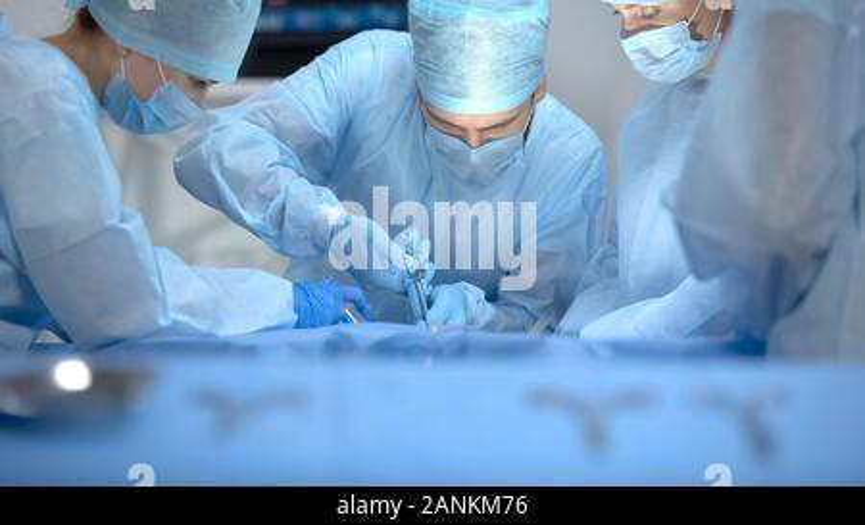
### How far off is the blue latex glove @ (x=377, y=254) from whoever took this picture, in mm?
2435 mm

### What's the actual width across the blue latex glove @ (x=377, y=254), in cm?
8.3 cm

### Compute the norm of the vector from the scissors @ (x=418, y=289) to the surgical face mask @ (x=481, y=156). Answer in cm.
24.0 cm

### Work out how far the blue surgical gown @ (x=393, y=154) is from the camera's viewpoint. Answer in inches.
100.6 in

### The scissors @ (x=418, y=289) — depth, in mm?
2460 mm

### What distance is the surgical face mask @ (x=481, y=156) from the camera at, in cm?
255.0 cm

